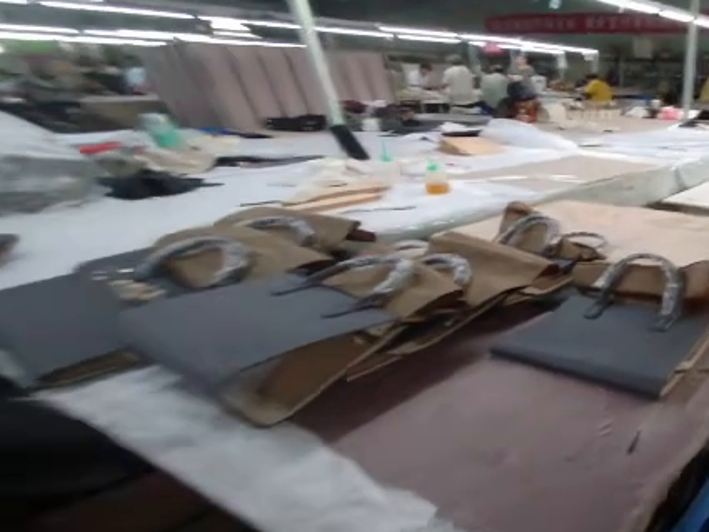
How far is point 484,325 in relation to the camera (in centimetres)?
73.6

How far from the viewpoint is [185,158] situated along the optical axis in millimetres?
2293

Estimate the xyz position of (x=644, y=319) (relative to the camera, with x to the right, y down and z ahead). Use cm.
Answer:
(34.1, 8.8, 61.3)

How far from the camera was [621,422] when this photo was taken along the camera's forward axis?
46.1 centimetres

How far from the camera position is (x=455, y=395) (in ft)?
1.920

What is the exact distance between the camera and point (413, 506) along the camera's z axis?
44.5 centimetres

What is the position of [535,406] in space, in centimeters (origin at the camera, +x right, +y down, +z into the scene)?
(16.4, 19.3, 52.6)

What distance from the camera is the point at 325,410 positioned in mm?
618

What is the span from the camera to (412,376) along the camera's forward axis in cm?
65.2

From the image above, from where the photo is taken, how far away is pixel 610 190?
1699mm

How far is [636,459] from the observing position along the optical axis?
406 mm
